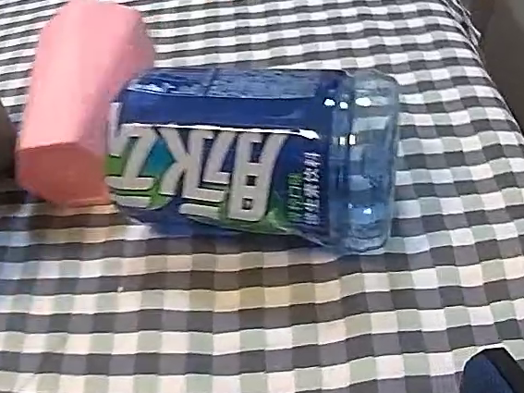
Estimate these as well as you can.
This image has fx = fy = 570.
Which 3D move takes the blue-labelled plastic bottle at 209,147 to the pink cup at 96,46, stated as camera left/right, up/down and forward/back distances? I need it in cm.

left 5.7 cm, up 5.3 cm and forward 6.1 cm

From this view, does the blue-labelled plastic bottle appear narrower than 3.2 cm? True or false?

false

